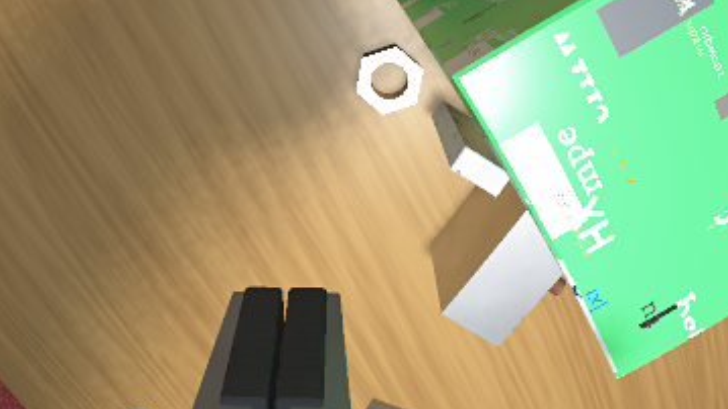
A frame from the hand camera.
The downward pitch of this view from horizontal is 68 deg.
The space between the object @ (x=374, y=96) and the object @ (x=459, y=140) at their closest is 14 mm.
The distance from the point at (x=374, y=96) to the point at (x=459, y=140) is 71 mm.
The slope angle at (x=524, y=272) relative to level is 0 deg.
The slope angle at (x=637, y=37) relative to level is 0 deg.
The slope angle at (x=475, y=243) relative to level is 90 deg.
